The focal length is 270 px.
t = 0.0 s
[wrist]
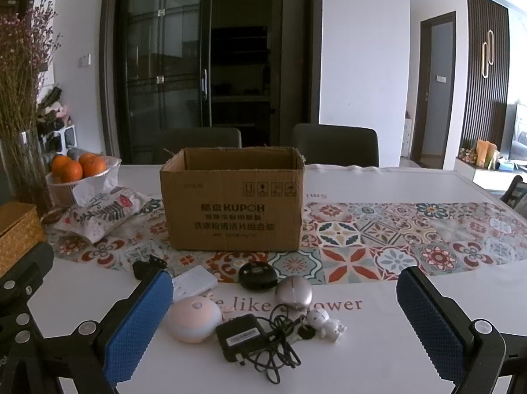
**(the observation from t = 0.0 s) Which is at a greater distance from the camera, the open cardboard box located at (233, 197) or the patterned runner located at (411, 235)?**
the patterned runner

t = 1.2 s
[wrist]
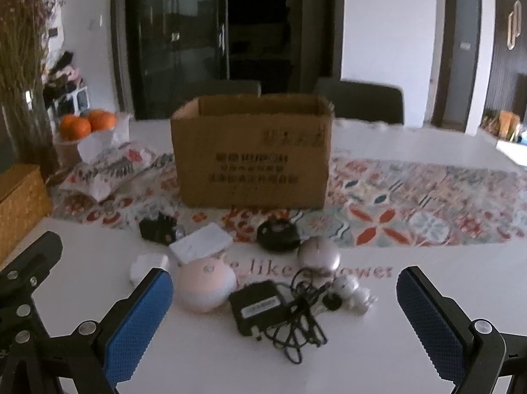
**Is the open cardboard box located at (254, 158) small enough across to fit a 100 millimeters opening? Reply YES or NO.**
NO

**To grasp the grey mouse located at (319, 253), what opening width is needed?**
51 millimeters

